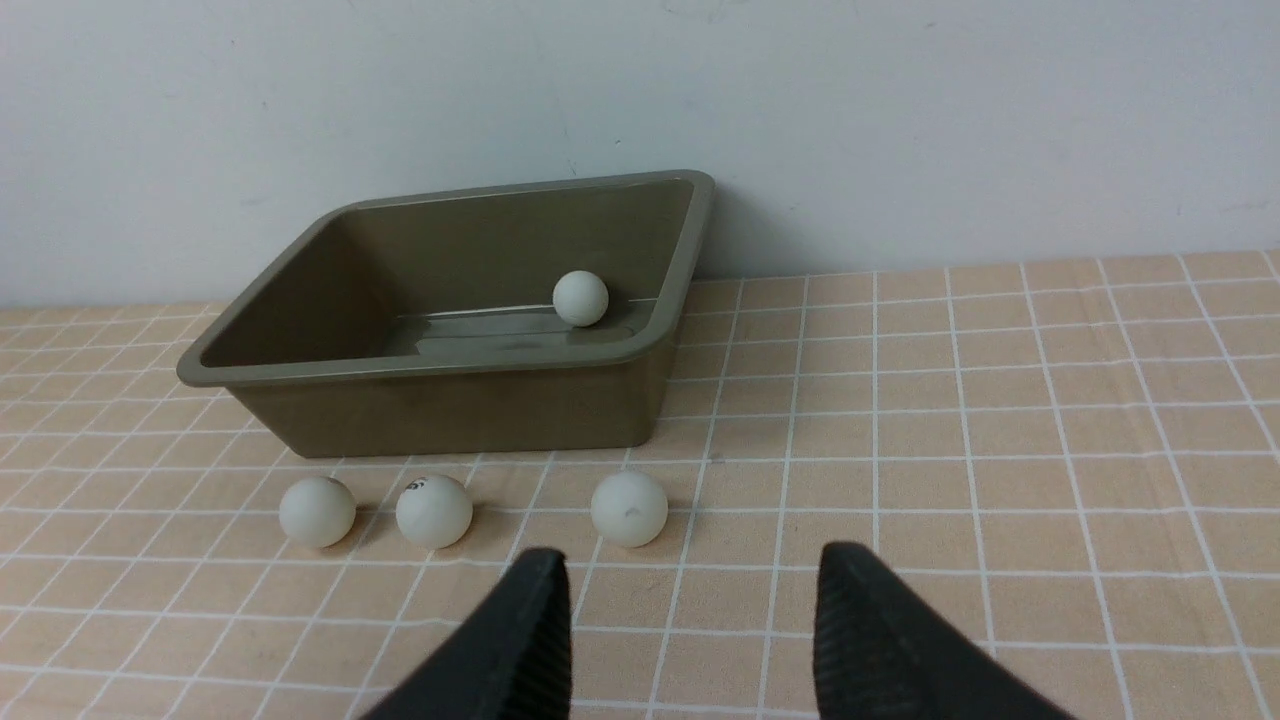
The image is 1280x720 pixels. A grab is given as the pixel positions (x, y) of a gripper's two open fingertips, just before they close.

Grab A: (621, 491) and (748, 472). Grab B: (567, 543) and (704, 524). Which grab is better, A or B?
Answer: B

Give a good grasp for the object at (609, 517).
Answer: [[572, 549], [696, 502]]

